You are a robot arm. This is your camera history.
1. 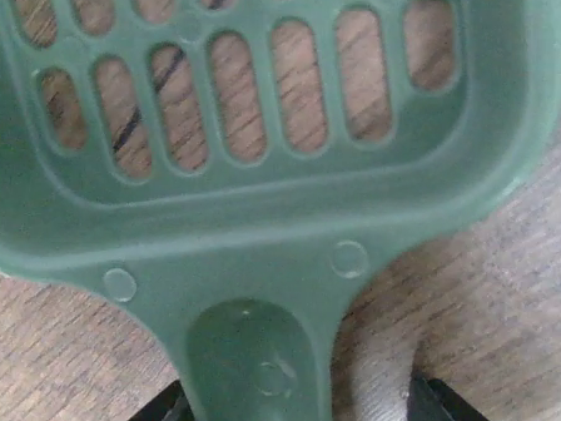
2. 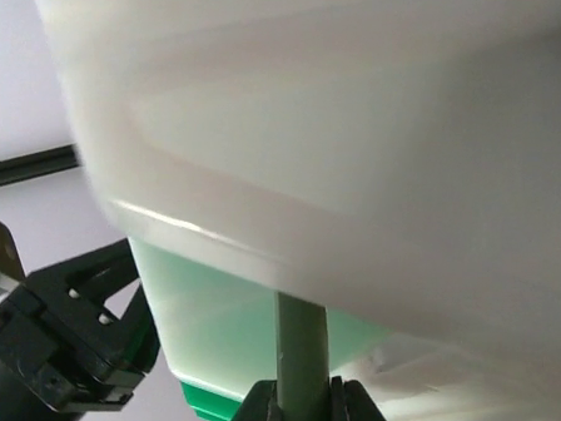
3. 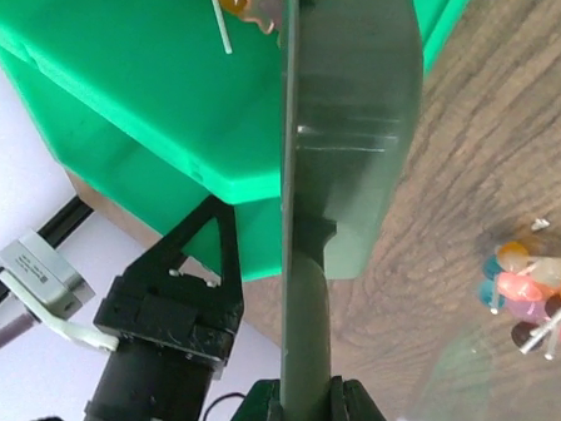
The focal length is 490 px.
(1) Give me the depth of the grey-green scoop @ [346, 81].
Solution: 8.0 centimeters
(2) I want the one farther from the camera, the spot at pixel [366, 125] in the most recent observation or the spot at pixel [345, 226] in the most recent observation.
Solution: the spot at pixel [345, 226] in the most recent observation
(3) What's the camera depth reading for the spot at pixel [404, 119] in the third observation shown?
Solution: 8.2 centimeters
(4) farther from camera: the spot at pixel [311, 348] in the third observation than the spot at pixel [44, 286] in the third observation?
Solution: no
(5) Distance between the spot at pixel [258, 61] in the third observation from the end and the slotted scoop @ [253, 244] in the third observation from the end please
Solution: 3.3 centimeters
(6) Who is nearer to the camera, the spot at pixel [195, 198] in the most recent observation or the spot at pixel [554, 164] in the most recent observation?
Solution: the spot at pixel [554, 164] in the most recent observation
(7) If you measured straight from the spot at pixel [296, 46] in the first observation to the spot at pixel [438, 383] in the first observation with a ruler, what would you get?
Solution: 6.3 centimeters
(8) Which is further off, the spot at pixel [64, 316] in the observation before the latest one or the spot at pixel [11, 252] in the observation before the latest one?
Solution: the spot at pixel [11, 252] in the observation before the latest one
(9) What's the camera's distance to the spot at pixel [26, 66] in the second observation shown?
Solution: 52.9 centimeters
